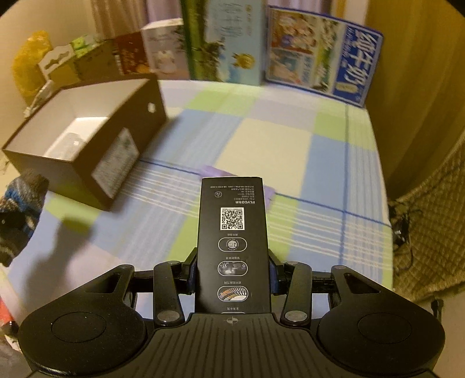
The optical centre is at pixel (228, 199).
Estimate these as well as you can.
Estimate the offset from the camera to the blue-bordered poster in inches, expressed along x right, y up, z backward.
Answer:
(9.1, 14.0, -16.0)
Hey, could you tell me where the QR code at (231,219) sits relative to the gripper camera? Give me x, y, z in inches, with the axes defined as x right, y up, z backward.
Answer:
(0.0, -0.4, -4.9)
